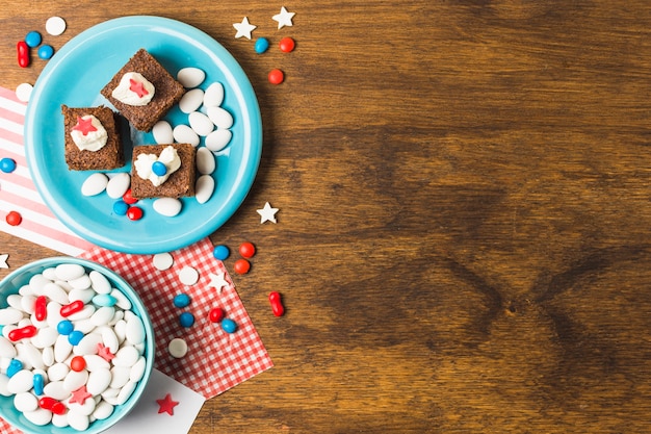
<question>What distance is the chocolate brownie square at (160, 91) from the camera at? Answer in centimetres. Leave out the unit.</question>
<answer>80.2</answer>
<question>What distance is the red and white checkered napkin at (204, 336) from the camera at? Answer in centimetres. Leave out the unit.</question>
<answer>83.6</answer>
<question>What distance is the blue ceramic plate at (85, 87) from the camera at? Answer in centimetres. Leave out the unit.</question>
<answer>82.0</answer>
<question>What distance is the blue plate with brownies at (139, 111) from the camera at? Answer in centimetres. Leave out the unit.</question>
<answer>80.4</answer>
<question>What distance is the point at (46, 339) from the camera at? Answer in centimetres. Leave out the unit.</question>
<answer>78.6</answer>
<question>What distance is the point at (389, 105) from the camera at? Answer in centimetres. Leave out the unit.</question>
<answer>83.0</answer>
